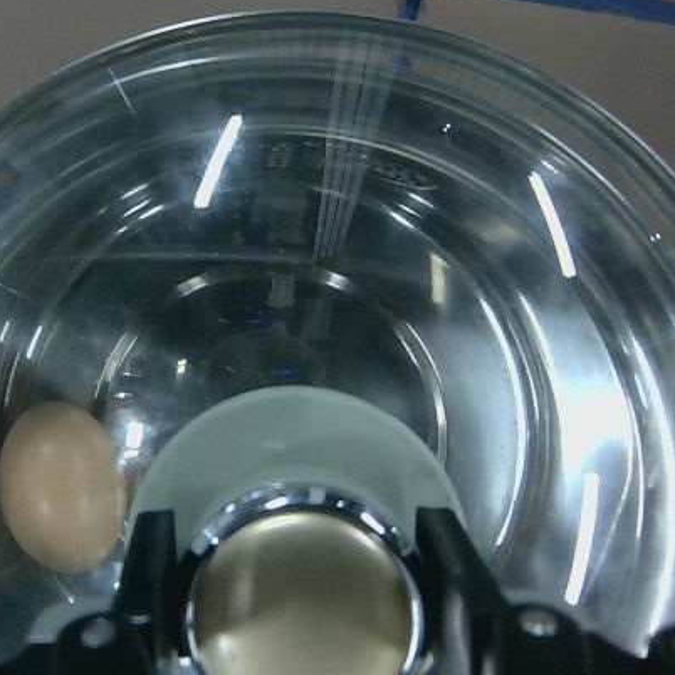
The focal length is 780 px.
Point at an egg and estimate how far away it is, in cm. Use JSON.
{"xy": [61, 489], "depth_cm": 23.6}
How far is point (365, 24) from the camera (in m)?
0.197
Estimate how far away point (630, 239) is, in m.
0.198
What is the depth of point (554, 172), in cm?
20.1
